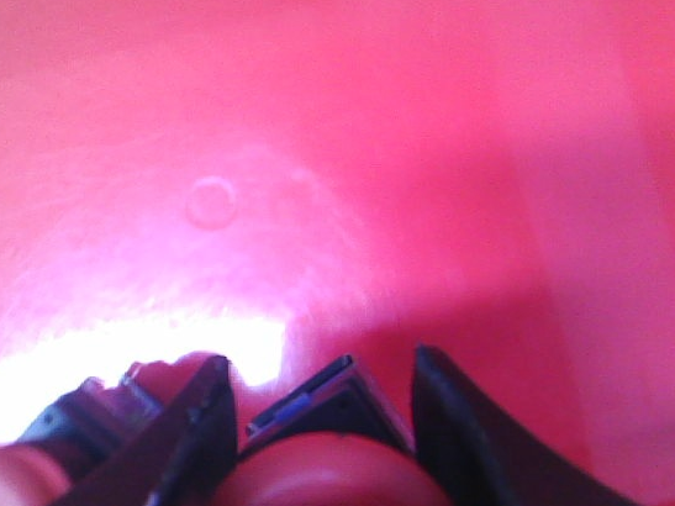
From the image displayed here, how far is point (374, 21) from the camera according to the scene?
181 millimetres

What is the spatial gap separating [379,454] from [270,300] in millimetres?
94

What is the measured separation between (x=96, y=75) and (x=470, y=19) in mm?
114

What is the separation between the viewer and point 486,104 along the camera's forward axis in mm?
180

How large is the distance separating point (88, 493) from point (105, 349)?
113 millimetres

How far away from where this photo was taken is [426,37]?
181 millimetres

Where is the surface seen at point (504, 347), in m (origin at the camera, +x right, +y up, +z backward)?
(0.047, -0.027, -0.176)

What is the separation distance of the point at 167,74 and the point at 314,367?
0.322 feet

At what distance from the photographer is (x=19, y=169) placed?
0.596 ft

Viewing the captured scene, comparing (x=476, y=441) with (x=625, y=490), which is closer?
(x=476, y=441)

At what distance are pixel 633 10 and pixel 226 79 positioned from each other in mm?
122

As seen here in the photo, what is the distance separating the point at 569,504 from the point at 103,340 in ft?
0.476

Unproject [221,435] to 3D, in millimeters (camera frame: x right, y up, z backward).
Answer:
(-18, -28, -96)

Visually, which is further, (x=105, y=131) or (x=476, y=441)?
(x=105, y=131)

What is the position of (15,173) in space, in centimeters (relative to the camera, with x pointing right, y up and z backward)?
(-9.8, 2.4, -18.2)

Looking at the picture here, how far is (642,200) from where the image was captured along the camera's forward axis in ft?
0.585

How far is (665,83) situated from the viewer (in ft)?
0.591

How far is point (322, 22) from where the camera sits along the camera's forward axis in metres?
0.182

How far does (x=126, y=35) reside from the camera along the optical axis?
18.3cm

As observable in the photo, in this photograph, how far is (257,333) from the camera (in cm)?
17.7

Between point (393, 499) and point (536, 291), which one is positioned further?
point (536, 291)
